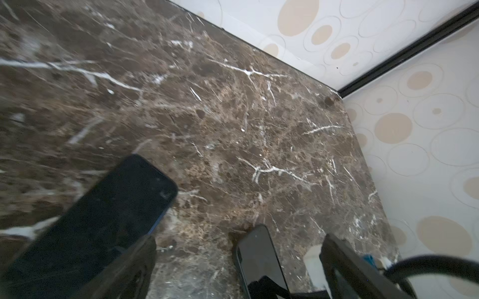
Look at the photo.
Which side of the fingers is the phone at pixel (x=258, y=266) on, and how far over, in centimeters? From here, 3.2 centimeters right.
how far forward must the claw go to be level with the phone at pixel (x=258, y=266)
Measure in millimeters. Still 83 millimeters.
